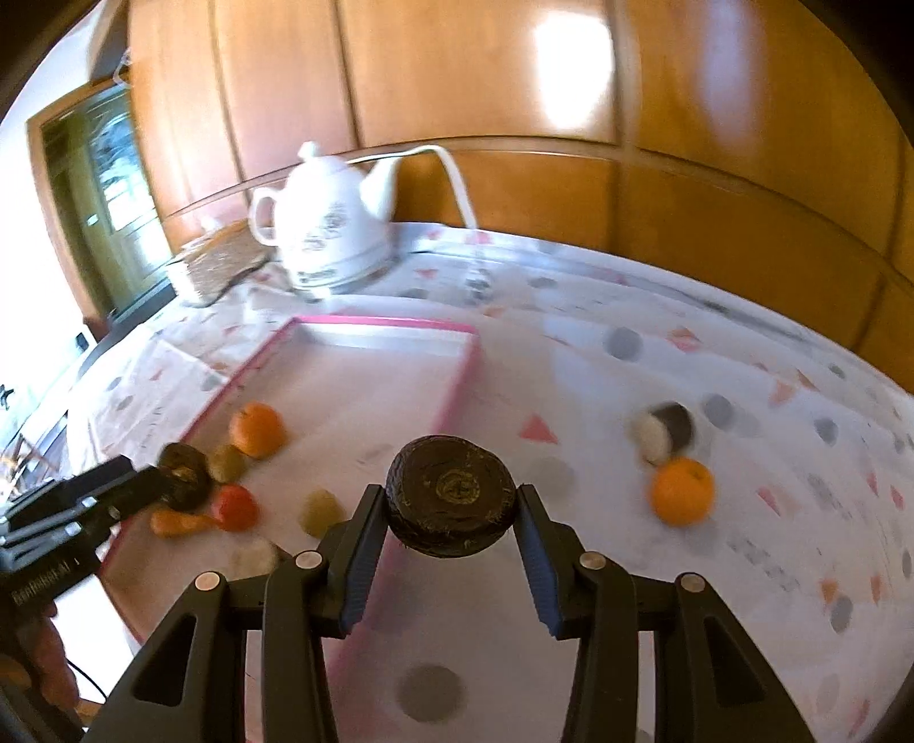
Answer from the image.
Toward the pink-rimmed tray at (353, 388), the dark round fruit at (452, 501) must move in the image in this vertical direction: up.
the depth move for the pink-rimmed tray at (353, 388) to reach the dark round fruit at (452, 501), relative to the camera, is closer
